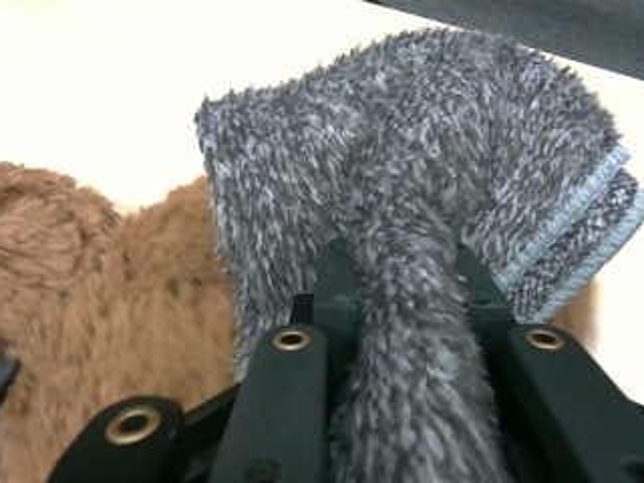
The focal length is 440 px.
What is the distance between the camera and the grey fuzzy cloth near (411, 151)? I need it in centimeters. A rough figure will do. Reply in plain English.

The grey fuzzy cloth near (411, 151) has a depth from the camera of 10 cm.

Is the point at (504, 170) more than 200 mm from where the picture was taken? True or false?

false

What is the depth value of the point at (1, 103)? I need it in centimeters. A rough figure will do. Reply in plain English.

From where the picture was taken, the point at (1, 103) is about 32 cm away.

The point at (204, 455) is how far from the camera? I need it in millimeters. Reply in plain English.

Seen from the camera, the point at (204, 455) lies at a depth of 67 mm.

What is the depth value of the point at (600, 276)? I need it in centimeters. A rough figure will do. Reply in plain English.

The distance from the camera to the point at (600, 276) is 26 cm.

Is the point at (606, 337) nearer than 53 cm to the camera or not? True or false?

true

